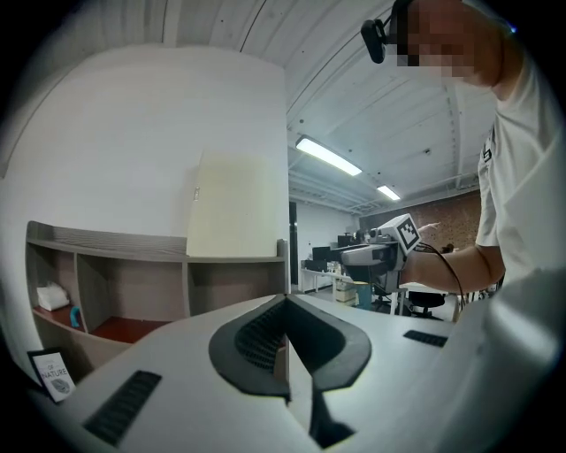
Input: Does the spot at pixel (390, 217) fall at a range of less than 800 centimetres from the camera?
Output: Yes.
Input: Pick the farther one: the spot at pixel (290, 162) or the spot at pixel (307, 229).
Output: The spot at pixel (307, 229).
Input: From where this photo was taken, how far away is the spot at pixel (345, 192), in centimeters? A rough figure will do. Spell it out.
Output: Three hundred thirty-eight centimetres.
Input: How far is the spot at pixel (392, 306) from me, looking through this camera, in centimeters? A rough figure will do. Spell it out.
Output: One hundred forty-eight centimetres.
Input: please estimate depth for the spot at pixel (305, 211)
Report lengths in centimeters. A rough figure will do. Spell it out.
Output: Four hundred seven centimetres.
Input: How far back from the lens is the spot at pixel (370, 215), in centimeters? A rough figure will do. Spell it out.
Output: Four hundred sixty-four centimetres.
